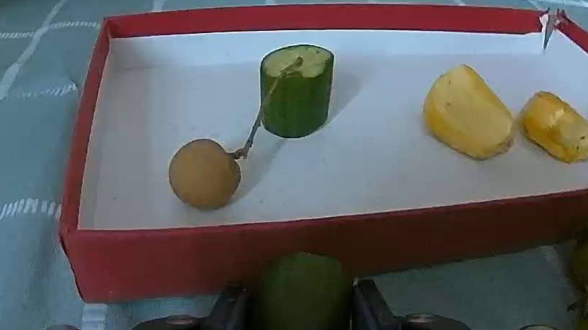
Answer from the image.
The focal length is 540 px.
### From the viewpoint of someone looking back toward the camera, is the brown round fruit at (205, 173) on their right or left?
Right

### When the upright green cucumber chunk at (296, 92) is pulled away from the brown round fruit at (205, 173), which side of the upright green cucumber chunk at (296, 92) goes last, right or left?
Left

